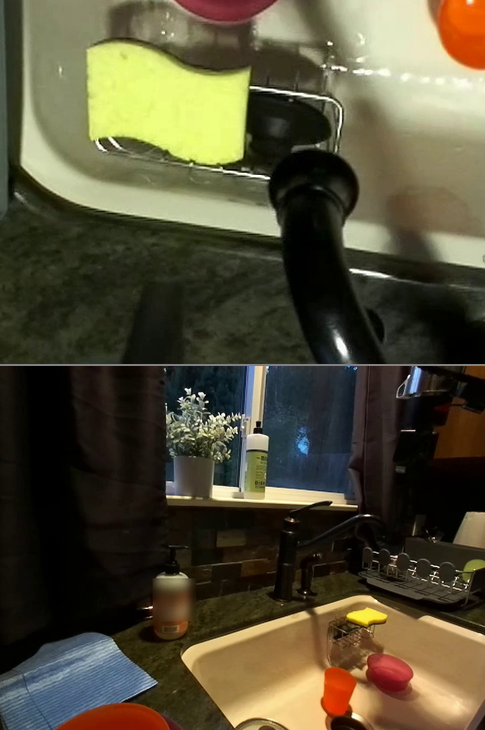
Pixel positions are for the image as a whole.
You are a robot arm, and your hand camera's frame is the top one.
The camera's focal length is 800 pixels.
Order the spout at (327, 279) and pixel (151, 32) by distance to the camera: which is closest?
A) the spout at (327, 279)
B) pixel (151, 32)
A) the spout at (327, 279)
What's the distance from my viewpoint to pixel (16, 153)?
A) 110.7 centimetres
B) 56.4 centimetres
B) 56.4 centimetres
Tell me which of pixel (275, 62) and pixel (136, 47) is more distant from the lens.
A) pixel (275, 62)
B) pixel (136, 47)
A) pixel (275, 62)
